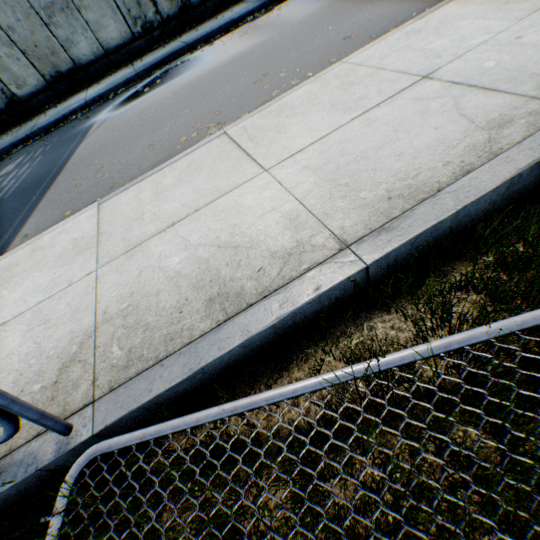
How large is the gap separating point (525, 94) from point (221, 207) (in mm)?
2586

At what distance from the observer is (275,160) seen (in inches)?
106

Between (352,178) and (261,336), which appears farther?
(352,178)

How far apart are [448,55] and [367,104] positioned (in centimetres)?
103

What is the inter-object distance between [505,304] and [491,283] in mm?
123

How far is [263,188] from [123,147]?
4204 mm

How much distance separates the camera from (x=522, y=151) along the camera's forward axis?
1768 mm

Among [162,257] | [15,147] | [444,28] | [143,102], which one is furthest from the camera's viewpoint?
[15,147]

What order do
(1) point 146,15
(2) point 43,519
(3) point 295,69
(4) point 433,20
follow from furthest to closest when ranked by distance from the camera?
(1) point 146,15 > (3) point 295,69 > (4) point 433,20 > (2) point 43,519

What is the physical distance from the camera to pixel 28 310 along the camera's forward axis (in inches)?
99.8

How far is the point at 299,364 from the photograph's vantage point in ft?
5.27

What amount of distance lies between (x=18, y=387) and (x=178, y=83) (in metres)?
7.40

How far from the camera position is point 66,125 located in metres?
8.36

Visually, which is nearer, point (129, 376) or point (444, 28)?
point (129, 376)

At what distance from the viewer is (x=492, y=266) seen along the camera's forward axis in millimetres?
1517

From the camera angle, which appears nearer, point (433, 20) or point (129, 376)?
point (129, 376)

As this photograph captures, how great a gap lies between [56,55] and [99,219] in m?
11.2

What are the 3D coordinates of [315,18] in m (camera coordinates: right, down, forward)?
(1.05, -5.84, 6.28)

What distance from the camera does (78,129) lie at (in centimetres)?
746

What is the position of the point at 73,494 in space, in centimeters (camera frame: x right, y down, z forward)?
(-100, 114, 138)

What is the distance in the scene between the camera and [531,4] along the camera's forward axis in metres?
2.90

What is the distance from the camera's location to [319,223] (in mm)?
1980

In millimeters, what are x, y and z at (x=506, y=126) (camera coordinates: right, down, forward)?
(1706, -1031, 1946)
